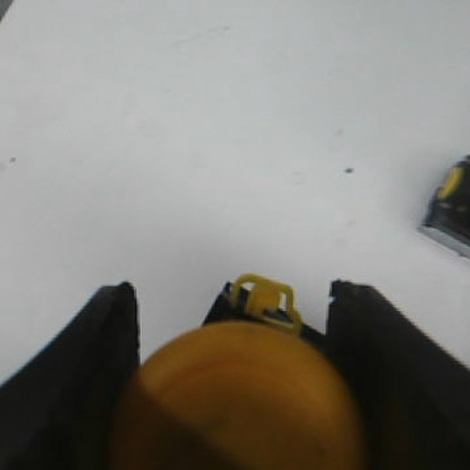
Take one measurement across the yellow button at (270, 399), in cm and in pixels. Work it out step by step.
Physical size ≈ 3.3 cm
Opposite edges: (125, 399), (353, 399)
Size in pixels = 353 − 125 = 228 px
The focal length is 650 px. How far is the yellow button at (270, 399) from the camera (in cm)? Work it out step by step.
Distance = focal length × physical size ÷ size in pixels = 650 × 3.3 ÷ 228 = 9.4 cm
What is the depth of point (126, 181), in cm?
27.1
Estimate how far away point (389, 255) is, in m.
0.263
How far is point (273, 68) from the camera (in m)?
0.276
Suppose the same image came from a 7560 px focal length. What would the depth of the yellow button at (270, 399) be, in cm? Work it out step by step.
Distance = focal length × physical size ÷ size in pixels = 7560 × 3.3 ÷ 228 = 109.4 cm
